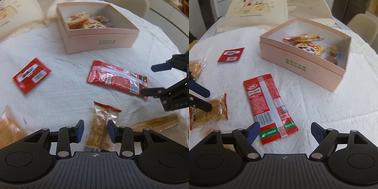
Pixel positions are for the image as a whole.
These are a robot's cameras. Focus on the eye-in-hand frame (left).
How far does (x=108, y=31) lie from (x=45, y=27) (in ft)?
0.667

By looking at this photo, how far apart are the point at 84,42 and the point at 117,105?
0.150 meters

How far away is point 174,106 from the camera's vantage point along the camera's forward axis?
5.67 inches

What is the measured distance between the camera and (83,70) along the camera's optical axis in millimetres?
226

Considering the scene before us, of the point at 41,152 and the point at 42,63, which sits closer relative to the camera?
the point at 41,152

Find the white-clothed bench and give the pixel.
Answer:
[69, 90]

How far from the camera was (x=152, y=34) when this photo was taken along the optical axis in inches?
15.09

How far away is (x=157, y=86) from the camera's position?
255 mm

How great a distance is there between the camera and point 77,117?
183 millimetres

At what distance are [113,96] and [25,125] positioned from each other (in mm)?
176

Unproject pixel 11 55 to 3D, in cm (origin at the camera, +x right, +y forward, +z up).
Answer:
(-21.3, 20.6, 10.2)

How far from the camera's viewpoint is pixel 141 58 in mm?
286

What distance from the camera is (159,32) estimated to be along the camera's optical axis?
1.395ft

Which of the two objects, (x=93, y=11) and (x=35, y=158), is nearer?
(x=35, y=158)

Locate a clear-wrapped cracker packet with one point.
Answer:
[102,125]

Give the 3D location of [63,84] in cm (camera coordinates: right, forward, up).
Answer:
(-6.0, 20.4, 2.0)

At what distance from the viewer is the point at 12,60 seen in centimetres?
20.1

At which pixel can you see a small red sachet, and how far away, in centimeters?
[31, 75], 19.3 centimeters

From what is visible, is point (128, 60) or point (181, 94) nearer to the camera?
point (181, 94)

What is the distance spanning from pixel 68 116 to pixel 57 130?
31mm
